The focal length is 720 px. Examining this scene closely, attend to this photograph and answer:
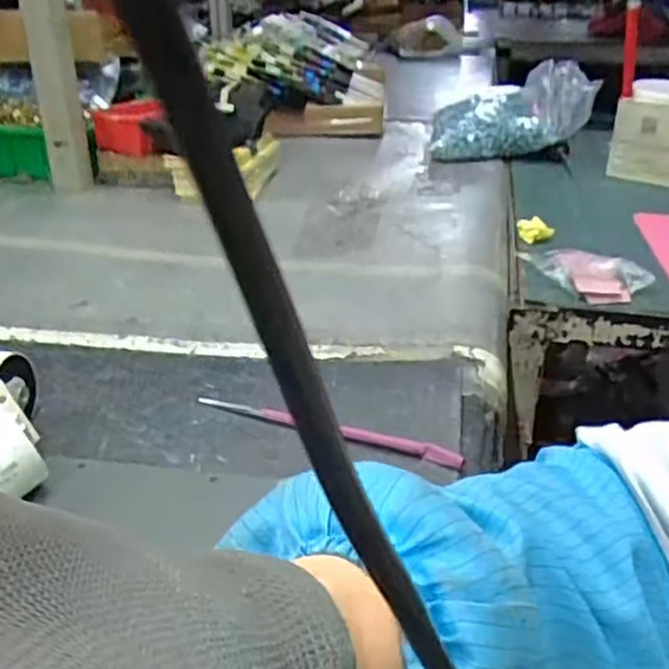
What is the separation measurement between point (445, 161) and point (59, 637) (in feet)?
3.881

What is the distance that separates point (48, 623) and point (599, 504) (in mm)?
194

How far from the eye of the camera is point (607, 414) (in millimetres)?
1030

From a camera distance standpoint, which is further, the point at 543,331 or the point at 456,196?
the point at 456,196

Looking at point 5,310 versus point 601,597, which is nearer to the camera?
point 601,597

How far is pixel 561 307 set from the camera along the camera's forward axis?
0.692 m

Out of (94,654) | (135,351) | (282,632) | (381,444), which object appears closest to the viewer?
(94,654)

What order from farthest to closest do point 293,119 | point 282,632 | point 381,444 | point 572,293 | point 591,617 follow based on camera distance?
1. point 293,119
2. point 572,293
3. point 381,444
4. point 591,617
5. point 282,632

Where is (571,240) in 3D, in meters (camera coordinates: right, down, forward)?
(0.278, -0.111, 0.843)

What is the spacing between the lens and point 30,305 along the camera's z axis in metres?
0.740

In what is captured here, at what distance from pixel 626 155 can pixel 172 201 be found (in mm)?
680

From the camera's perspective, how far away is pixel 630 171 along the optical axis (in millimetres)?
1101

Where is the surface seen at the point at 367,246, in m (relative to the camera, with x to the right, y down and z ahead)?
(0.039, -0.105, 0.858)

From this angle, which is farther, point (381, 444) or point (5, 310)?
point (5, 310)

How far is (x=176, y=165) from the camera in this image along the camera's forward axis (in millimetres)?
1044

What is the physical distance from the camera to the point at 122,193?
1096 millimetres

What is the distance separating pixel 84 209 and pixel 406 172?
502mm

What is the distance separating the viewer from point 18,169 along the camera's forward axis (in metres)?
1.167

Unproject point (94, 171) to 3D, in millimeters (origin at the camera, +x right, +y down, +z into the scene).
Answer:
(-368, -250, 1111)

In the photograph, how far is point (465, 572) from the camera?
18.7cm

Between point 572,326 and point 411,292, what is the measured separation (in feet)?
0.520

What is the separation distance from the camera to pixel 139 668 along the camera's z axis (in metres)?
0.105

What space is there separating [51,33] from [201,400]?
655 mm
